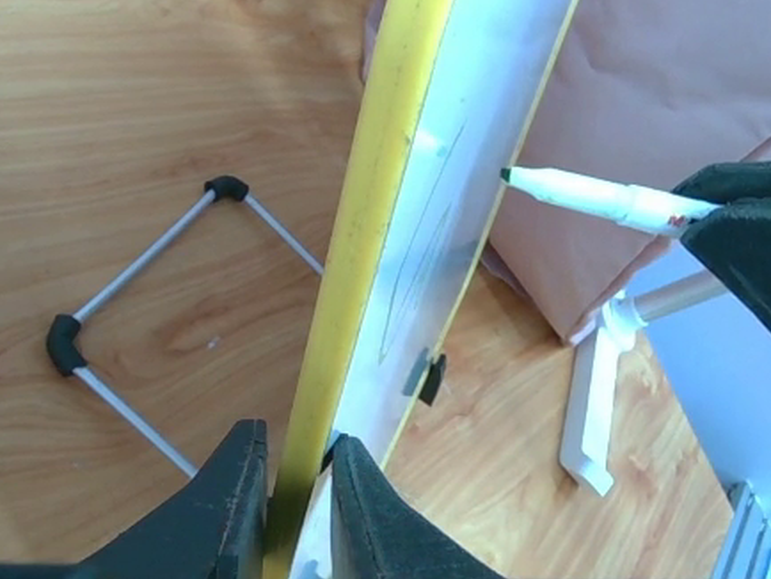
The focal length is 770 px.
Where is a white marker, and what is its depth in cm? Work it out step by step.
Pixel: (645, 208)
Endpoints: (505, 180), (696, 219)
Apparent span = √((696 - 505)² + (219 - 180)²) = 195 px
True span ≈ 4.5 cm
Distance from the camera = focal length × true span / apparent span = 770 × 4.5 / 195 = 17.8 cm
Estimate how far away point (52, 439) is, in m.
0.289
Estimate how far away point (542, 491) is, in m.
0.520
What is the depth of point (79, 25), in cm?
37.3
